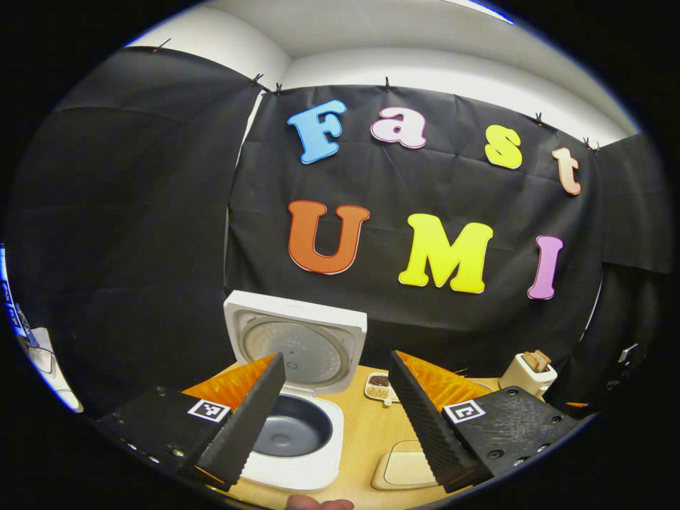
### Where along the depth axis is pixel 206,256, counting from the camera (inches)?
31.1 in

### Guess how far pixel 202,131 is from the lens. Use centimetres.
62.7 cm

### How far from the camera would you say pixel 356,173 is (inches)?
31.3 in

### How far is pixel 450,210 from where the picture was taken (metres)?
0.744 m

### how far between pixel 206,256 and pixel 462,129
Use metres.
1.181 m

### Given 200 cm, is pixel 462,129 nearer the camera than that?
yep

